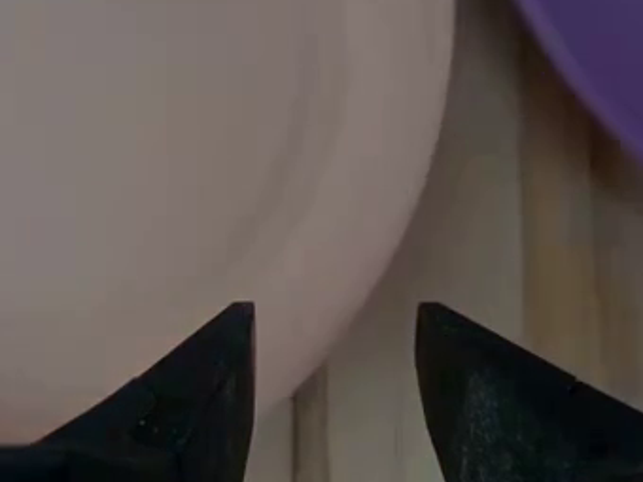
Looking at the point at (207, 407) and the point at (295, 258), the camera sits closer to the point at (207, 407).
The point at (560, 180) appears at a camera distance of five inches.
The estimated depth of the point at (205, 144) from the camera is six inches.
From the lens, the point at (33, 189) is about six inches away.
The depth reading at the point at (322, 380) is six inches.
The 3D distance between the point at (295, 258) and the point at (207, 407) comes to three inches.
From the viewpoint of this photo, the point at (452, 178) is five inches away.
